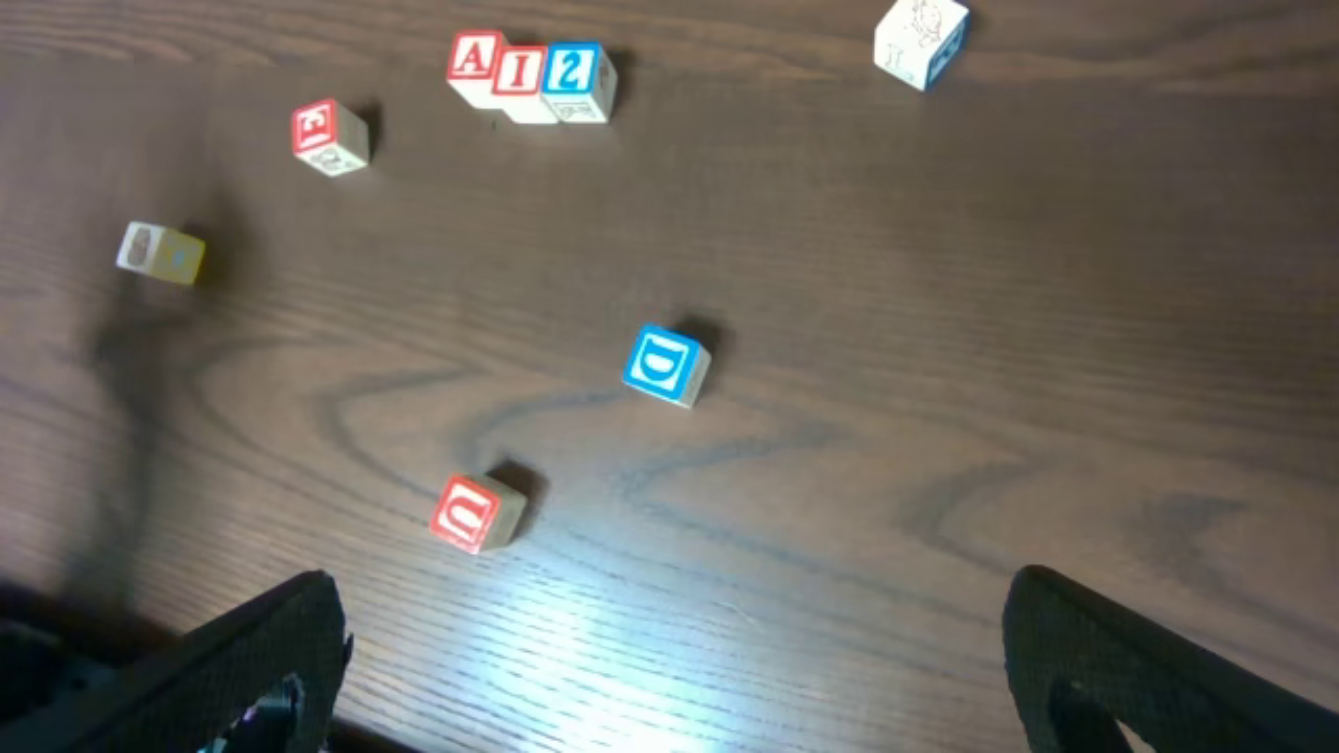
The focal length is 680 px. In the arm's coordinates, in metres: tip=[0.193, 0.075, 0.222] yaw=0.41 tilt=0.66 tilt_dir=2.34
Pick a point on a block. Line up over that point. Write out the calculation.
Block: at (666, 364)
Spot straight below the gripper: (797, 538)
Gap right in the image ~ -0.055 m
Gap up in the image ~ 0.079 m
Image right, in the arm's axes = (cos(yaw), sin(yaw)) = (cos(0.41), sin(0.41)) = (0.917, 0.399)
Image up, in the arm's axes = (-sin(yaw), cos(yaw)) = (-0.399, 0.917)
Move = gap right * image right + gap up * image up = -0.055 * (0.917, 0.399) + 0.079 * (-0.399, 0.917) = (-0.082, 0.050) m
New position = tip + move = (0.193, 0.075) + (-0.082, 0.050) = (0.111, 0.125) m
Length of the move = sqrt((-0.082)**2 + 0.050**2) = 0.096 m
Lined up before the move (within 0.02 m)? 0.096 >= 0.02, so no
